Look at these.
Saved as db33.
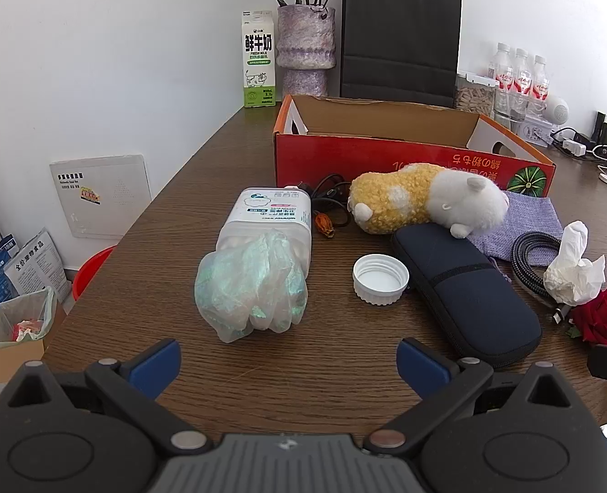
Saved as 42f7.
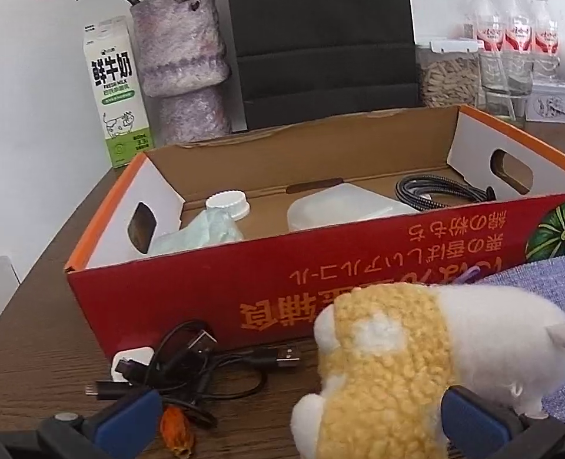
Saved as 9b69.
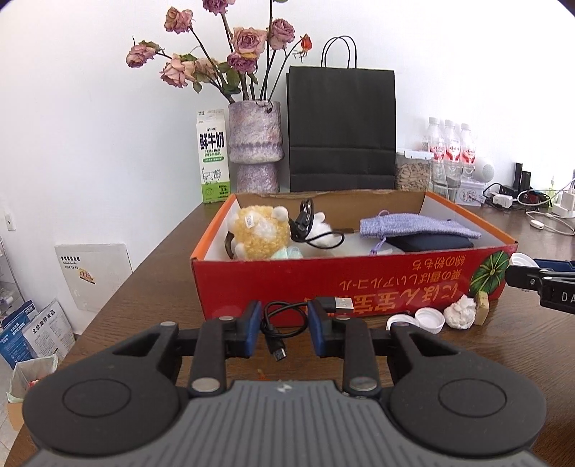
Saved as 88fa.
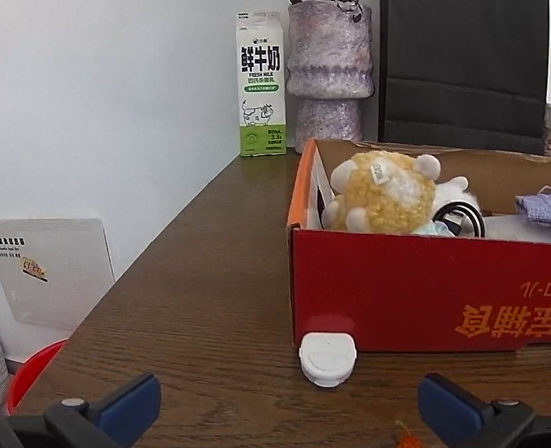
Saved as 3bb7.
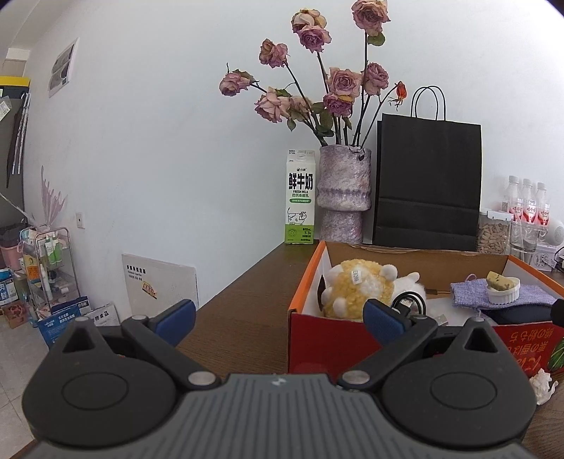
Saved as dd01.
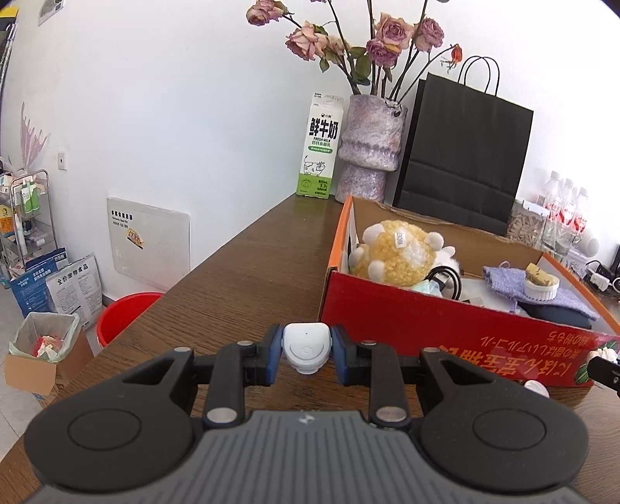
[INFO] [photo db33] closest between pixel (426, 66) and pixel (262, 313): pixel (262, 313)
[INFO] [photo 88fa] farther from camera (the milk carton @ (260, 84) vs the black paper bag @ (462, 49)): the milk carton
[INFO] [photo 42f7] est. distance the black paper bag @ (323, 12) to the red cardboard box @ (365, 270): 47.6 cm
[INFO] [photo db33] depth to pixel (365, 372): 19.1 cm
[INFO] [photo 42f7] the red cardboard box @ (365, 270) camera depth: 23.0 cm
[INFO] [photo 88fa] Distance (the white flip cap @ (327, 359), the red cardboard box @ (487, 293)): 8.7 cm
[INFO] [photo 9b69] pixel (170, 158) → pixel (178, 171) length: 4.7 cm
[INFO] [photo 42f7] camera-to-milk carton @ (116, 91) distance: 61.5 cm
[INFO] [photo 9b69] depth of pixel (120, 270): 86.4 cm
